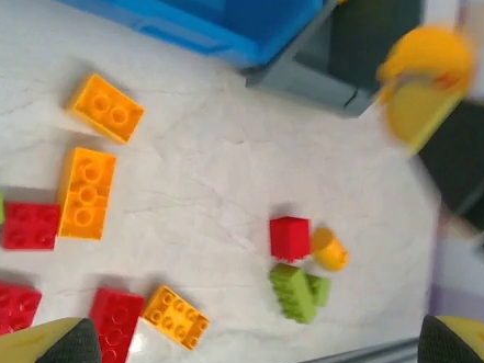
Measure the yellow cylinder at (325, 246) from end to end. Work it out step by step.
True size: about 5.3 cm
Opposite edges: (315, 233), (341, 269)
Size in the image = sqrt((341 - 315)^2 + (269 - 233)^2) = 44 px
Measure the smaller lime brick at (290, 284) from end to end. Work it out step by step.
True size: about 6.7 cm
Opposite edges: (283, 263), (303, 322)
Size in the image = sqrt((303 - 283)^2 + (322 - 263)^2) = 62 px
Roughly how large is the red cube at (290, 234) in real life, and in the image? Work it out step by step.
True size: about 4.6 cm
Opposite edges: (290, 216), (290, 261)
Size in the image = 261 - 216 = 45 px
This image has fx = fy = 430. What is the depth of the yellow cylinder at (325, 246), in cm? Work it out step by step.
Distance from the camera = focal length * true size / size in the image = 430 * 5.3 / 44 = 51.8 cm
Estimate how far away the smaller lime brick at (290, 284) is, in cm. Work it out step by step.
Distance from the camera = focal length * true size / size in the image = 430 * 6.7 / 62 = 46.5 cm
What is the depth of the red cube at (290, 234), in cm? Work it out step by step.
Distance from the camera = focal length * true size / size in the image = 430 * 4.6 / 45 = 44.0 cm
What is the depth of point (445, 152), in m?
0.192
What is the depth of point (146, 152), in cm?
36.0
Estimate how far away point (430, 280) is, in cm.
79.1
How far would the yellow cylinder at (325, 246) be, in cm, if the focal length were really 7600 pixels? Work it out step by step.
Distance from the camera = focal length * true size / size in the image = 7600 * 5.3 / 44 = 915.5 cm
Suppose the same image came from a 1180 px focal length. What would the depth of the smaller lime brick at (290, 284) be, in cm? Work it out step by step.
Distance from the camera = focal length * true size / size in the image = 1180 * 6.7 / 62 = 127.5 cm
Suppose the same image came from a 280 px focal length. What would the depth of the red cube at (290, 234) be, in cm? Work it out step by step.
Distance from the camera = focal length * true size / size in the image = 280 * 4.6 / 45 = 28.6 cm
